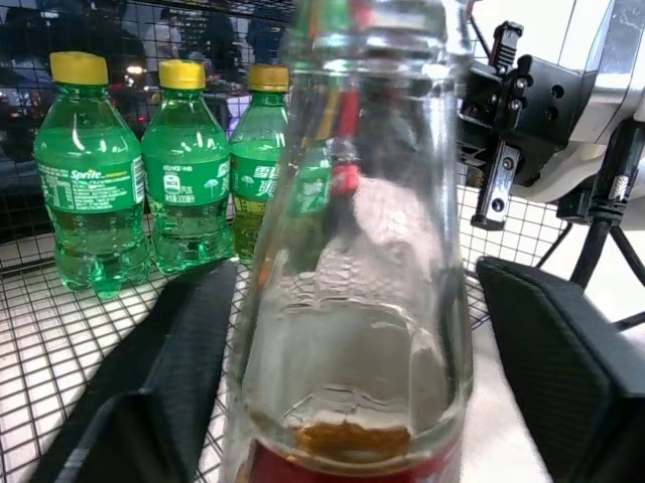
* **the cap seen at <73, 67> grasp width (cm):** 2
